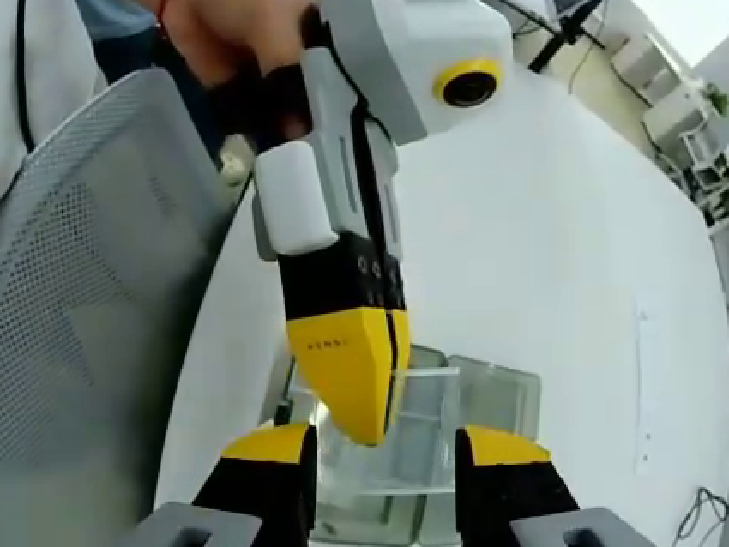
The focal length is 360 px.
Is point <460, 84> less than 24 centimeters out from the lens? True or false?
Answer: True
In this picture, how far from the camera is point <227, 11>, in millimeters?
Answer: About 109 millimeters.
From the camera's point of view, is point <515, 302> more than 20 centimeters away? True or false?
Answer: True
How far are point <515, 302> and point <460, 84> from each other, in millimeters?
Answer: Approximately 307 millimeters.
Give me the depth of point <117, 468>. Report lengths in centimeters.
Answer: Its depth is about 20.4 centimeters.
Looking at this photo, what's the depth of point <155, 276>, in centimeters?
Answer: About 26.0 centimeters from the camera.
